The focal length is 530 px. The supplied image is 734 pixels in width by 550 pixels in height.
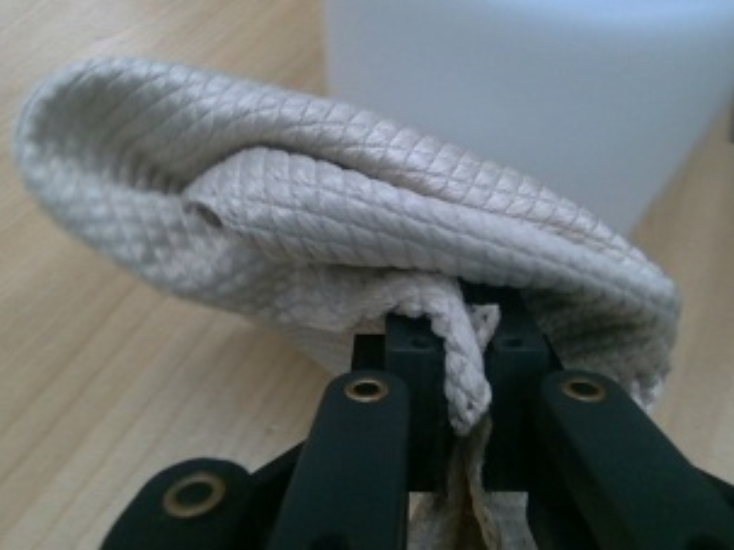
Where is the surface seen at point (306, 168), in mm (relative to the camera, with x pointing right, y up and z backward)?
(-10, 18, -90)

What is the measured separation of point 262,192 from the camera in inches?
3.55

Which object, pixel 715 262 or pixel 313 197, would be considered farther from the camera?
pixel 715 262

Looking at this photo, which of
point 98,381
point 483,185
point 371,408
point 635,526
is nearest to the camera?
point 635,526

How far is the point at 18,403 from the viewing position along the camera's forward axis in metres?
0.16

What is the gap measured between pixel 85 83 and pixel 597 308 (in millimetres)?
100

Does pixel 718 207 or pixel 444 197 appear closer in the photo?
pixel 444 197

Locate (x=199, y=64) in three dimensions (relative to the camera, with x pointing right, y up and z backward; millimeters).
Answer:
(-73, 92, -231)

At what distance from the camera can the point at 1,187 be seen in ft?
0.64

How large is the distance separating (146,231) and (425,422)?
6.4 centimetres

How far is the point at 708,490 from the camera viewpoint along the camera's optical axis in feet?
0.17

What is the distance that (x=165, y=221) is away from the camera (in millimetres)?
103

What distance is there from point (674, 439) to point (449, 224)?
12.2 centimetres

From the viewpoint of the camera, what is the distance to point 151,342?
0.17 m

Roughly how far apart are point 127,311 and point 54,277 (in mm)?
29

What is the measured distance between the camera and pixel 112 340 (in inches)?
6.57

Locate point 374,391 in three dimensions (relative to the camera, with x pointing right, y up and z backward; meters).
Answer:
(0.001, -0.016, -0.074)

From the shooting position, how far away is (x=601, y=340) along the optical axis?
0.10m

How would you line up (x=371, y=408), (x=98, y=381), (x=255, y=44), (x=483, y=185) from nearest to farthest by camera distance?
(x=371, y=408) → (x=483, y=185) → (x=98, y=381) → (x=255, y=44)

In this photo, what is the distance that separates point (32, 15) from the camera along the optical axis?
0.800ft

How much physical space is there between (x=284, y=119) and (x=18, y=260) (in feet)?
0.45

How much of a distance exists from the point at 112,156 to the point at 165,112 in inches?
0.56

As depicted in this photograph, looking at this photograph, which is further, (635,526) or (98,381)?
(98,381)
